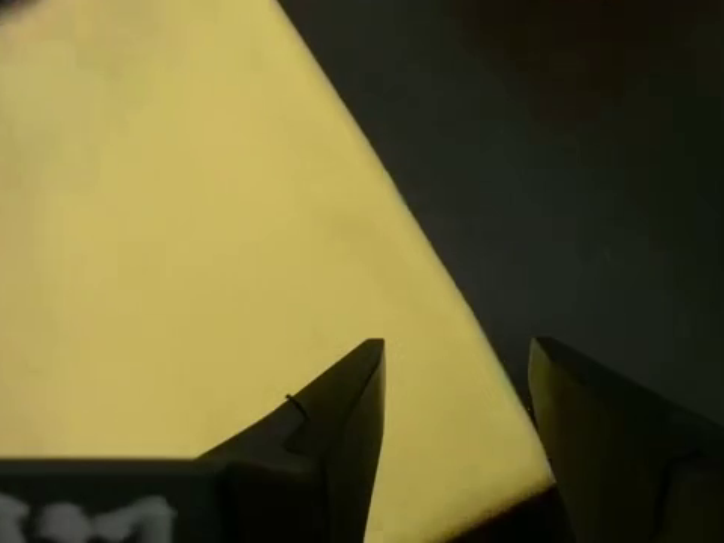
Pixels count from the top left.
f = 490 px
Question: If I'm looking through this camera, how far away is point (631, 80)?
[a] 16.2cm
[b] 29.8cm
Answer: a

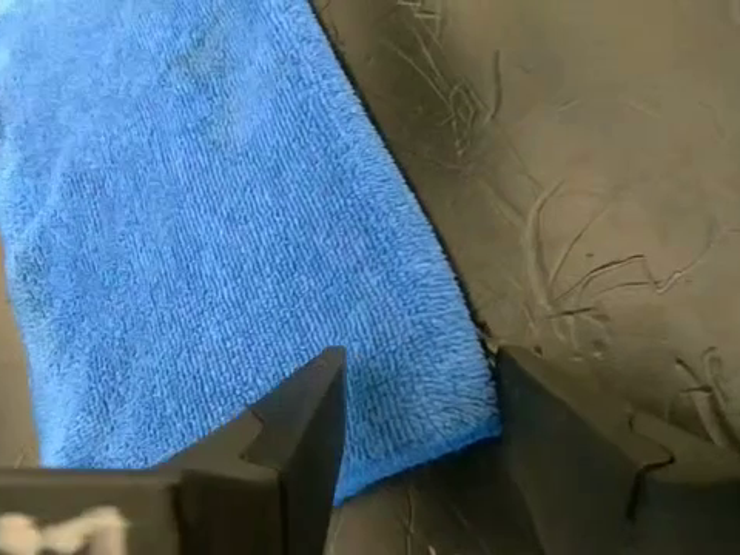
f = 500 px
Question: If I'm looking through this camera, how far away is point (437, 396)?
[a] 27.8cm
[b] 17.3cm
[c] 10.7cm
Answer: c

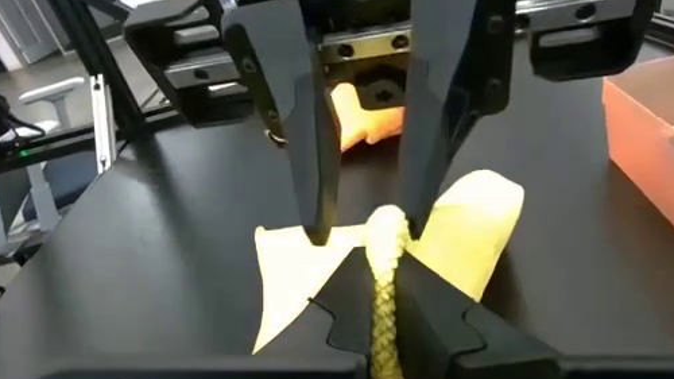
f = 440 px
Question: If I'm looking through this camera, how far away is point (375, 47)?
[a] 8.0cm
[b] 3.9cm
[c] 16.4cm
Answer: c

